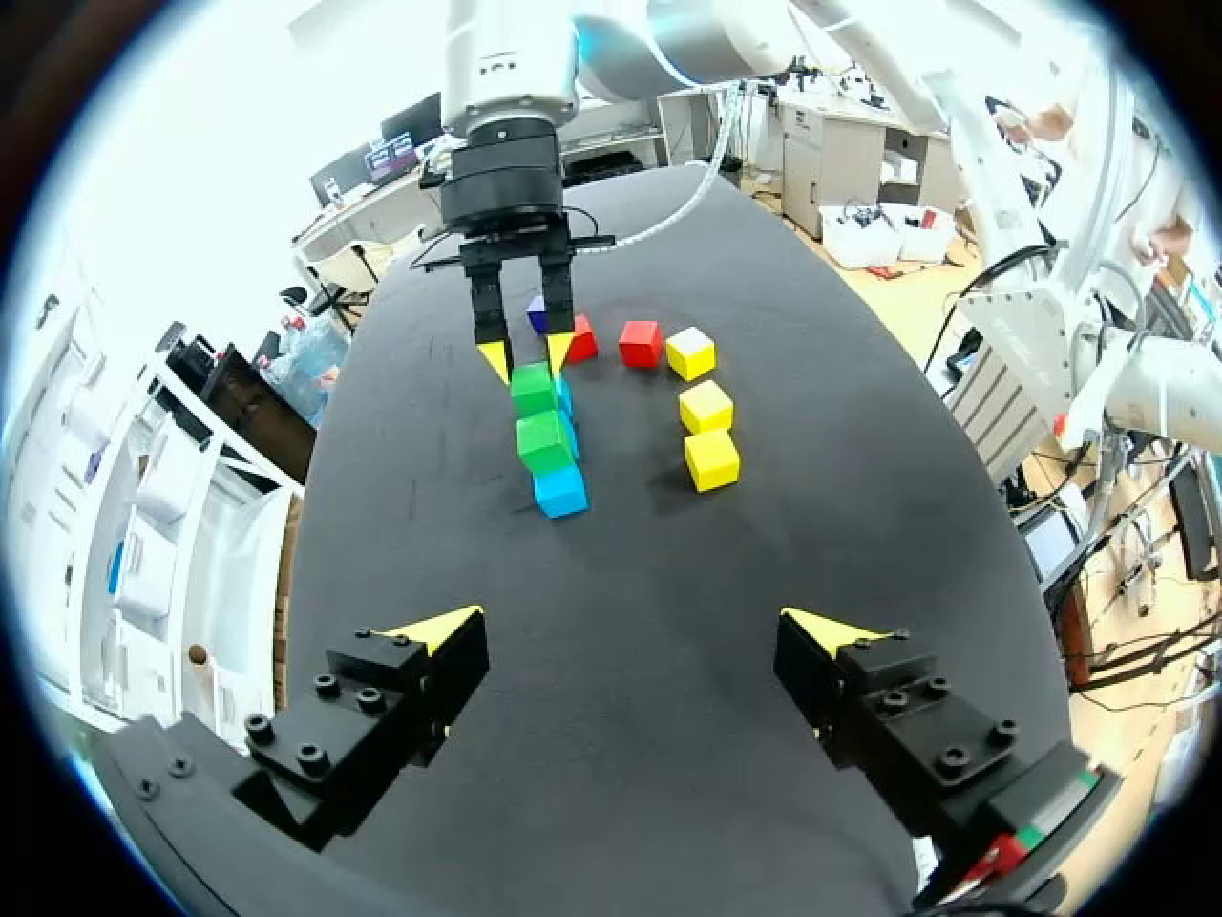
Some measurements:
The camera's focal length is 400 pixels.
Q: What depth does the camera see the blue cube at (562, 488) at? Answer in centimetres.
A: 27.4 cm
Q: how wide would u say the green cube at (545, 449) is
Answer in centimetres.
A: 3.3 cm
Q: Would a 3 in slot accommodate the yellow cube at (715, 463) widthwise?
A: Yes
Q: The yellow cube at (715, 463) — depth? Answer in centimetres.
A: 26.4 cm
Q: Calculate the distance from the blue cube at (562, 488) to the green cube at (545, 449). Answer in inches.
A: 1.2 in
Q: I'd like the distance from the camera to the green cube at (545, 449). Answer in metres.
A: 0.260 m
